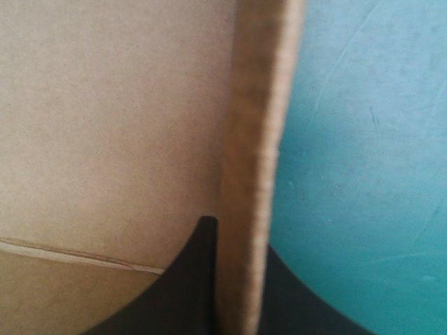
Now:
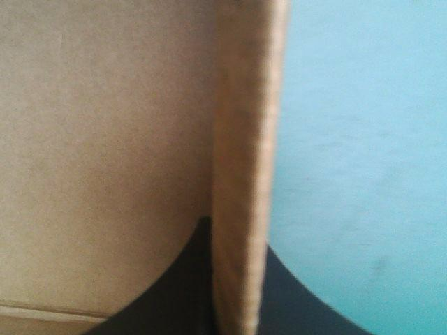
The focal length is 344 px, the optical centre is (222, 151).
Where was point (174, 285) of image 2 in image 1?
on the gripper
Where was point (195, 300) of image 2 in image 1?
on the gripper
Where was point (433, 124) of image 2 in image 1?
out of view
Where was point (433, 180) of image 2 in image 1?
out of view
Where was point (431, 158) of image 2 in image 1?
out of view
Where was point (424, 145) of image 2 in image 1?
out of view
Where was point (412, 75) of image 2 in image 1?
out of view
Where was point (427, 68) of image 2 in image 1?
out of view
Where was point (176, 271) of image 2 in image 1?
on the gripper
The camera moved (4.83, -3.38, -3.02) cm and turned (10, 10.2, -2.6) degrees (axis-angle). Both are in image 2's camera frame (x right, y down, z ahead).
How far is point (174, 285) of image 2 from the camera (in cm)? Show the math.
Match in image 1: it moves with the camera, so can't triangulate
Estimated depth ≈ 7.7 cm
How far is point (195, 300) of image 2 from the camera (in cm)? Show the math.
Match in image 1: it moves with the camera, so can't triangulate
Estimated depth ≈ 7.1 cm
